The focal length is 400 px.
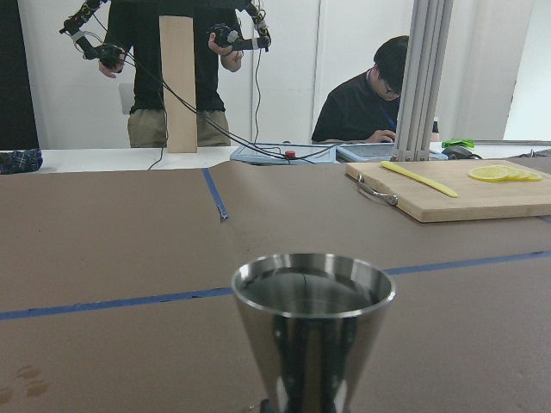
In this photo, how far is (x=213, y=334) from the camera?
0.278 meters

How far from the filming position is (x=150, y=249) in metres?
0.401

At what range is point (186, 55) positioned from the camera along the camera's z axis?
3.888ft

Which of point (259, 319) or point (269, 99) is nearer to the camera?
point (259, 319)

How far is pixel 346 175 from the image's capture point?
0.682 m

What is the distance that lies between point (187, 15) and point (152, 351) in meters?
1.114

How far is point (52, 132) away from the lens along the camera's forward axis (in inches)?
89.15

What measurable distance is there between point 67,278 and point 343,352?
0.283 meters

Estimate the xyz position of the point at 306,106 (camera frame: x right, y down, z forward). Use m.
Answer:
(0.209, -0.692, 2.699)

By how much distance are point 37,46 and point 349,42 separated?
183.3 centimetres

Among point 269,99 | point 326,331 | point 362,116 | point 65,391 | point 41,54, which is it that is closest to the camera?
point 326,331

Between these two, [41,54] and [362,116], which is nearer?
[362,116]

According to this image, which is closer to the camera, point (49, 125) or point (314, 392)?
point (314, 392)

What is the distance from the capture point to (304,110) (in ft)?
8.868

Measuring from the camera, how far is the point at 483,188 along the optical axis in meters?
0.580

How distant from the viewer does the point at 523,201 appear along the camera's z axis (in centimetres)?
52.6

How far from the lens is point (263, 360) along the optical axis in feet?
0.522

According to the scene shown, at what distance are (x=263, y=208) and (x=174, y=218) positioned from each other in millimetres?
114

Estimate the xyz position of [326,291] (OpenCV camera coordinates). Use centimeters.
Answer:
(2.4, 3.9, 18.9)

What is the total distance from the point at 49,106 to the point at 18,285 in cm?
224.8

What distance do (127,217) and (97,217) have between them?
1.37 inches

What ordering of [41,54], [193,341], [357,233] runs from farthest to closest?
[41,54], [357,233], [193,341]

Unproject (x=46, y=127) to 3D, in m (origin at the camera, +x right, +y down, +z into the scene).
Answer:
(-1.288, -0.456, 2.247)
